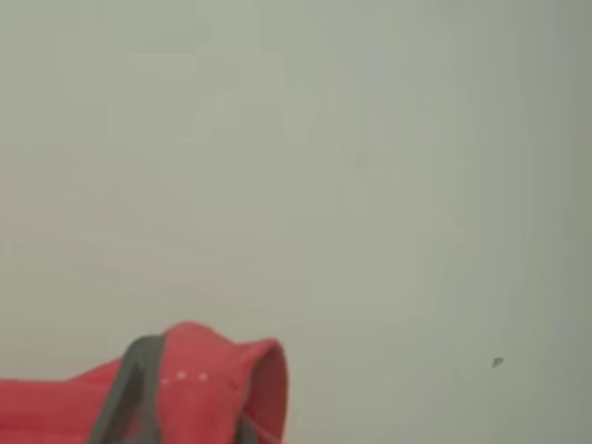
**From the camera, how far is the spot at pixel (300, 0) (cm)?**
Approx. 35.5 cm

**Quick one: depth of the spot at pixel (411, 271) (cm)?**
Approx. 37.4 cm

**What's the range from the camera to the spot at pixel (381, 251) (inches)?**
Approx. 14.6 in

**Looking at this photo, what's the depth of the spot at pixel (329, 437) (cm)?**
Approx. 37.2 cm

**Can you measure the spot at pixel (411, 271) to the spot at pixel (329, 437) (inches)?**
Approx. 4.0 in

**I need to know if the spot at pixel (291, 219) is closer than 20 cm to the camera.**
No

